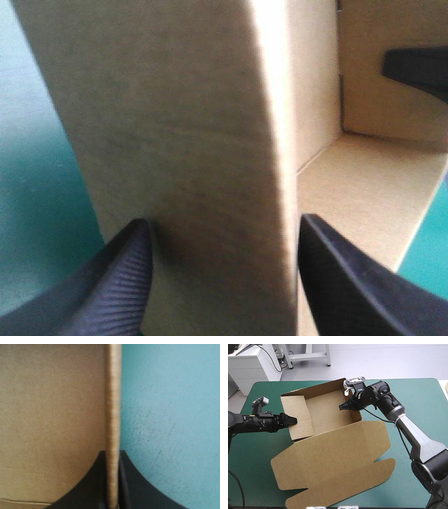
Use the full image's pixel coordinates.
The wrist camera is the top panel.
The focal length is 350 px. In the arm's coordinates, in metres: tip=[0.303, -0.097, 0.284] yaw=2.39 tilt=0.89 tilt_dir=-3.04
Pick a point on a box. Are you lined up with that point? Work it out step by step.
Box: pixel (182, 126)
Where the gripper would land, going straight down: (58, 248)
Error right in the picture ≈ -0.032 m (measured parallel to the ground, though from here the point appears right of the landing spot)
Error up in the picture ≈ 0.030 m
Picture right, in the arm's axes = (cos(yaw), sin(yaw)) = (cos(2.39), sin(2.39)) = (-0.731, 0.683)
Picture up, in the arm's axes = (-sin(yaw), cos(yaw)) = (-0.683, -0.731)
Move = error right × picture right + error up × picture up = -0.032 × (-0.731, 0.683) + 0.030 × (-0.683, -0.731) = (0.003, -0.044) m
Goal = tip + move = (0.303, -0.097) + (0.003, -0.044) = (0.306, -0.141) m
Length of the move = √(0.003² + (-0.044)²) = 0.044 m
Lined up (within 0.02 m)? 0.044 ≥ 0.02, so no
